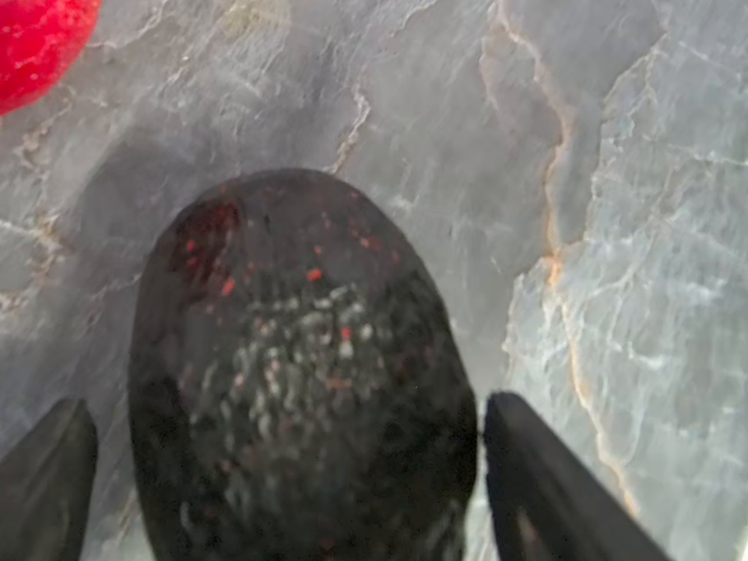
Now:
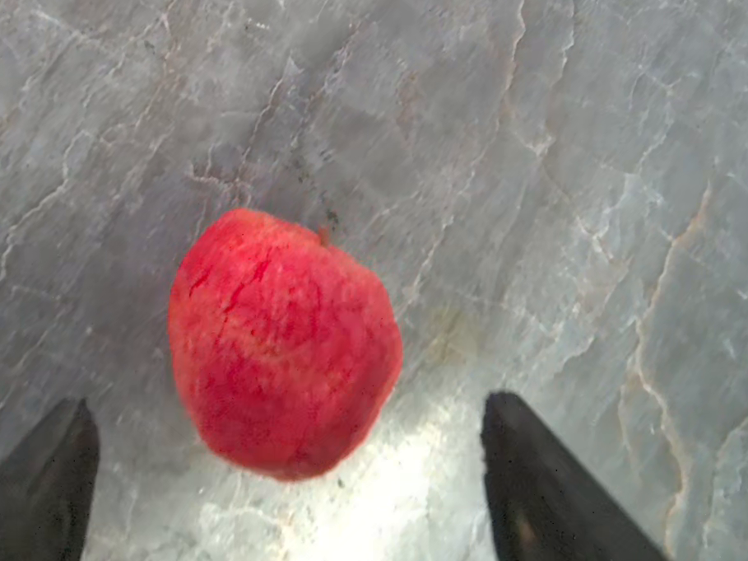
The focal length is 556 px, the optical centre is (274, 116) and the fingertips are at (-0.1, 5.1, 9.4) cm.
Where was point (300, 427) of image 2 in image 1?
out of view
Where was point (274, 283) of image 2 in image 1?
out of view
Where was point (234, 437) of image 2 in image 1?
out of view
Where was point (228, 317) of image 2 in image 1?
out of view
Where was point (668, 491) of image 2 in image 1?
[547, 145]
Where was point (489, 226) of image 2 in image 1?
out of view
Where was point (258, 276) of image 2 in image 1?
out of view
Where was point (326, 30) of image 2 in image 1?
out of view
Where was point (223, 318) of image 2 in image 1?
out of view
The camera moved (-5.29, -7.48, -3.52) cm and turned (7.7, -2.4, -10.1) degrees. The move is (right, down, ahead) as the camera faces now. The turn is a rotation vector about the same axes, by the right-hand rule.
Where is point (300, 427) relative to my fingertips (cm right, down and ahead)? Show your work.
Match in image 1: out of view, so can't triangulate
Estimated depth: about 11.4 cm
Right of the camera: about 0.5 cm
Down from the camera: about 5.9 cm
Offset = (right, down, depth) - fingertips = (0.5, 5.9, 11.4) - (-0.1, 5.1, 9.4) = (0.6, 0.8, 2.0) cm
If I closed now, would that point be between the fingertips? maybe
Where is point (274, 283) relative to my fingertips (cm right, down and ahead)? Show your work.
Match in image 1: out of view, so can't triangulate
Estimated depth: about 11.7 cm
Right of the camera: about 0.0 cm
Down from the camera: about 3.3 cm
Offset = (right, down, depth) - fingertips = (0.0, 3.3, 11.7) - (-0.1, 5.1, 9.4) = (0.1, -1.8, 2.3) cm
If I closed now, would that point be between the fingertips? no
